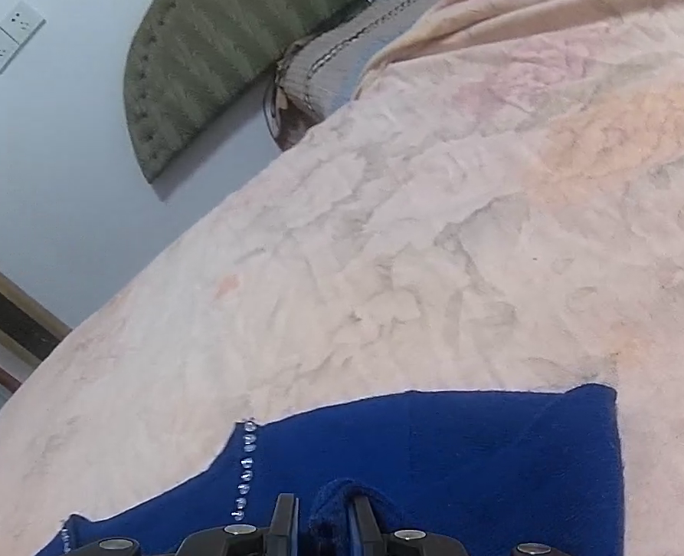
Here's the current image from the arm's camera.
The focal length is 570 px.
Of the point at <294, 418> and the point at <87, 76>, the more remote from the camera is the point at <87, 76>.
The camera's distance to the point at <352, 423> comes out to twenty-three centimetres.
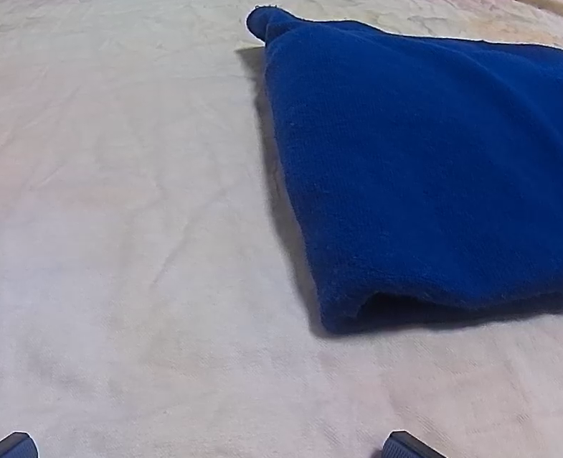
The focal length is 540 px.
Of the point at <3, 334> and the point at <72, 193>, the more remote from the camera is the point at <72, 193>.
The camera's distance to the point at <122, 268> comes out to twenty-one centimetres.
